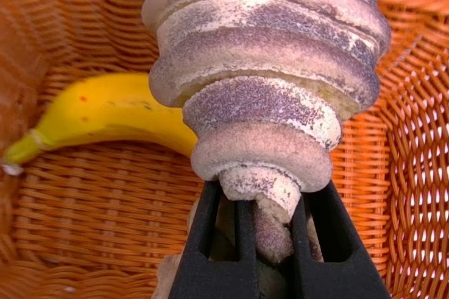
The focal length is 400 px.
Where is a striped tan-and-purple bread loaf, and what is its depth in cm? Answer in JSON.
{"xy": [264, 19], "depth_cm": 8.3}
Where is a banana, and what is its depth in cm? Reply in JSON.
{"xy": [104, 110], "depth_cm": 19.7}
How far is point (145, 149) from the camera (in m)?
0.23
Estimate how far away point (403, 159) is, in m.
0.25
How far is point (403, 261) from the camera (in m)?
0.24
